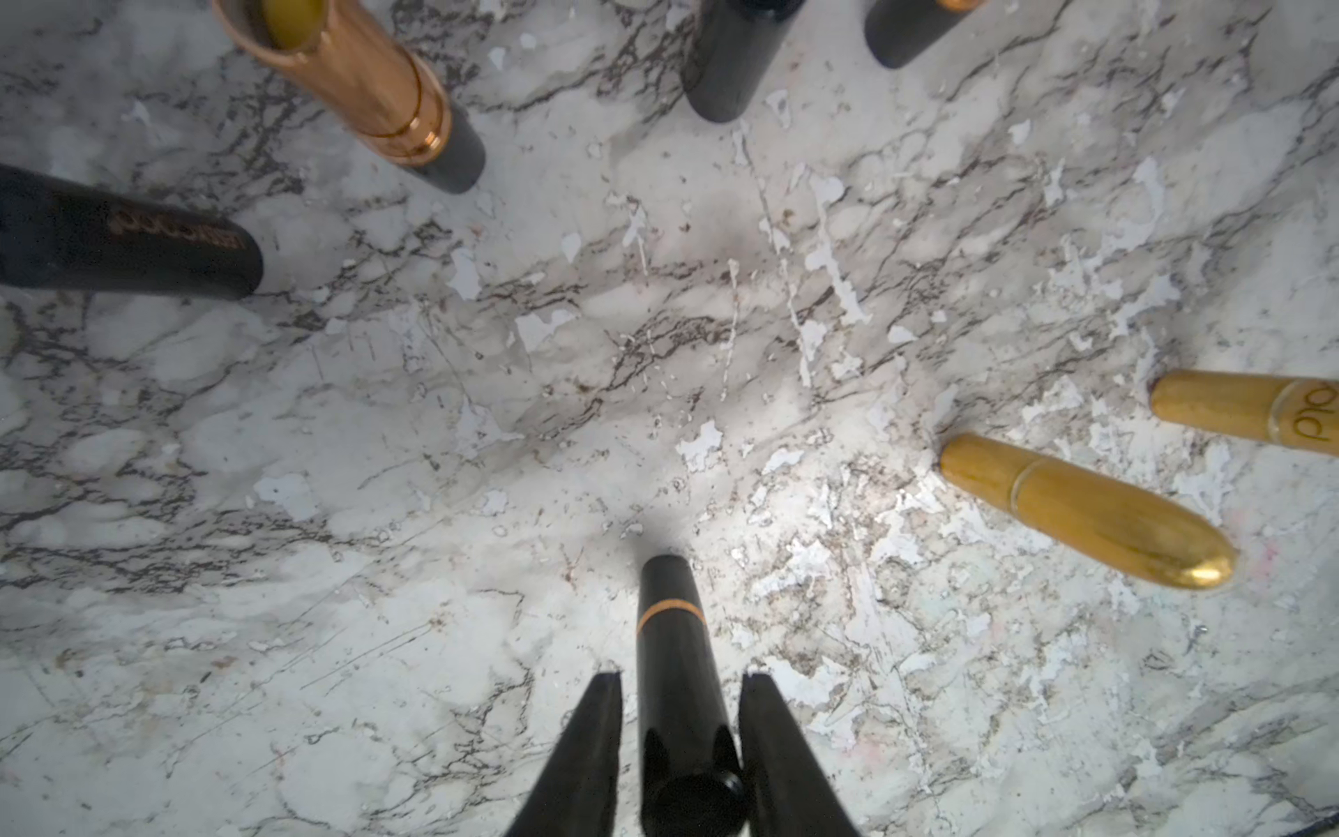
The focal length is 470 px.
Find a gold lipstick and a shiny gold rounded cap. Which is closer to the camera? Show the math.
Gold lipstick: pixel (323, 42), depth ≈ 6.7 cm
Shiny gold rounded cap: pixel (1127, 527), depth ≈ 10.5 cm
Comparison: 6.7 < 10.5
Closer to the camera: gold lipstick
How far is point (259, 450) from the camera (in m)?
0.137
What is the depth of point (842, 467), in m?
0.157
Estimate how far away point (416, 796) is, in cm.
16.6
